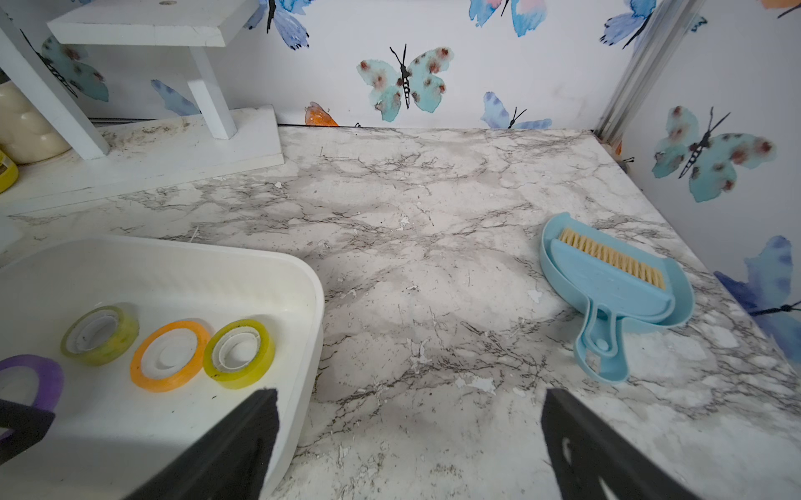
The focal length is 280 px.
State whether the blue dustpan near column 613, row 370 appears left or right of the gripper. Right.
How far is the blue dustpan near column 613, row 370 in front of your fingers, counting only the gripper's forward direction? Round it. 3in.
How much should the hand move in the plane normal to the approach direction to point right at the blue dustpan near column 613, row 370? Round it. Right by 6in, down by 3in.
